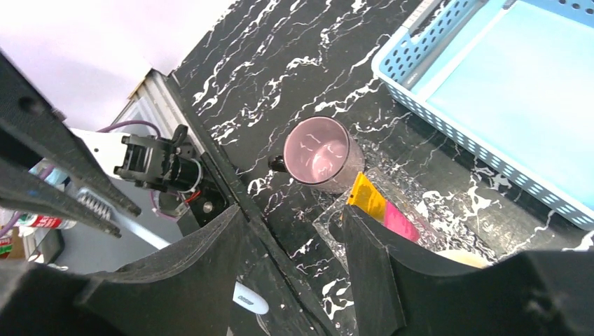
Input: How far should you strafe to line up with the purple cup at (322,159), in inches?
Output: 1.9 in to the right, more or less.
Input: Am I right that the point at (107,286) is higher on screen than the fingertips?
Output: No.
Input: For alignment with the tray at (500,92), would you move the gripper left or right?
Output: Right for the tray at (500,92).
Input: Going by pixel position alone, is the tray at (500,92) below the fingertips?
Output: No.
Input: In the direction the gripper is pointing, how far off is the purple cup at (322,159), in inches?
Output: Approx. 8.7 in.
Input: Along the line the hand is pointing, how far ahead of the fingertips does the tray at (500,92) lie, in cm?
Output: 22.8 cm ahead.
